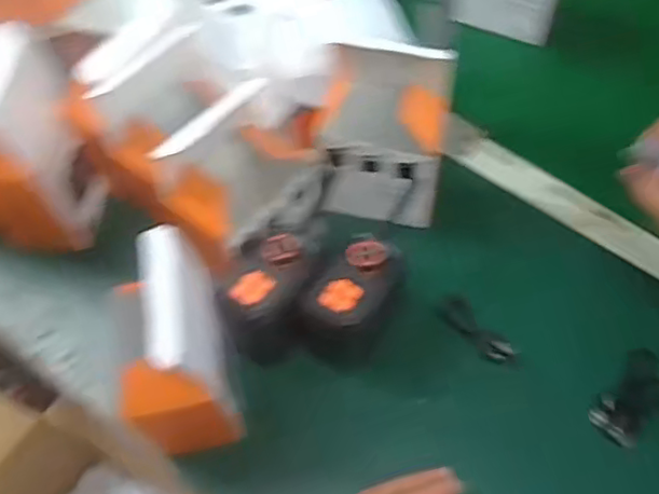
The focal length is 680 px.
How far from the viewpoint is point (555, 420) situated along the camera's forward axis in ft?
1.847

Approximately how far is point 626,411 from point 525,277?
0.144 m

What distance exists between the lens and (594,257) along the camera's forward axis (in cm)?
59.6

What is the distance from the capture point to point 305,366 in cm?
58.0

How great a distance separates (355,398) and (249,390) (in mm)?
91

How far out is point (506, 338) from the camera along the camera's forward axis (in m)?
0.577

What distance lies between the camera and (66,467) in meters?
1.168

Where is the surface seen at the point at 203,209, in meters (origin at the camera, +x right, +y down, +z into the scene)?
(-0.091, -0.027, 0.530)

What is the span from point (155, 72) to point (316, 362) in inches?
10.81

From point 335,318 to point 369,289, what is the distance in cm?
3.6

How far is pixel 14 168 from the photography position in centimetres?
54.1

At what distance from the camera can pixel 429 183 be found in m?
0.559

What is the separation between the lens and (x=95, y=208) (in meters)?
0.649

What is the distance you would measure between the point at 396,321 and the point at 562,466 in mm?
192

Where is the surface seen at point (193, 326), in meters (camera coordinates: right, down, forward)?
(-0.084, 0.052, 0.450)

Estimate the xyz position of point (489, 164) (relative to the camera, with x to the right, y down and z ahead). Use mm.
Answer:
(162, -81, 658)

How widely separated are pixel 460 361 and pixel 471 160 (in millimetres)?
204

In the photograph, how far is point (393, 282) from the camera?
0.514 meters
